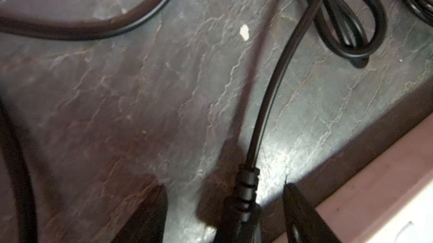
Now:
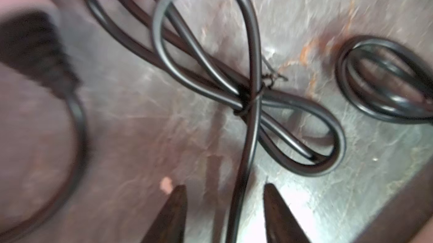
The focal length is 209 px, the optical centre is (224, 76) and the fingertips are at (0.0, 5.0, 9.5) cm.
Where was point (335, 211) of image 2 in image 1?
[367, 93]
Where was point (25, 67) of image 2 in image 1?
out of view
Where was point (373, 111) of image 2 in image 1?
[421, 11]
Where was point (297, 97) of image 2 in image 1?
out of view
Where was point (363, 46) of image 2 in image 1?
out of view
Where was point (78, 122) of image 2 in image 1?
out of view
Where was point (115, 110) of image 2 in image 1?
out of view
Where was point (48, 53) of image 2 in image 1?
out of view
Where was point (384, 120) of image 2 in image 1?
[423, 19]
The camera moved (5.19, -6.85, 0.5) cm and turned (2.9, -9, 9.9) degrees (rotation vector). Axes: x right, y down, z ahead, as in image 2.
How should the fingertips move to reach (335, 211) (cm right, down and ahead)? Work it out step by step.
In image 1: (367, 93)
Lens distortion: small
Corrected for the turn = (367, 93) rotated by (-2.9, 9, -9.9) degrees = (424, 75)
Parallax in y = 75 - 211 = -136 px
Pixels from centre = 75 - 76 = -1 px
Depth = (focal length · move down - pixels from centre · move ahead) / parallax = (209 · (-6.85) - (-1) · 0.5) / (-136) = (-1431.65 - (-0.5)) / (-136) = -1431.15 / (-136) = 10.5 cm
Right of the camera ≈ 5.6 cm
Down from the camera ≈ 6.4 cm
From the fingertips = (right, down, depth) - fingertips = (5.6, 6.4, 10.5) - (0.0, 5.0, 9.5) = (5.6, 1.4, 1.0) cm
Is that point where the fingertips would close? no
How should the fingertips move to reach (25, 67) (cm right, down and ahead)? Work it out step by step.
In image 1: out of view, so can't triangulate
Depth ≈ 7.8 cm
Right of the camera = (x - centre x) · depth / focal length = (25 - 224) · 7.8 / 209 = -7.4 cm
Down from the camera = (y - centre y) · depth / focal length = (67 - 76) · 7.8 / 209 = -0.3 cm
From the fingertips = (right, down, depth) - fingertips = (-7.4, -0.3, 7.8) - (0.0, 5.0, 9.5) = (-7.4, -5.3, -1.7) cm
Is that point where the fingertips would close? no
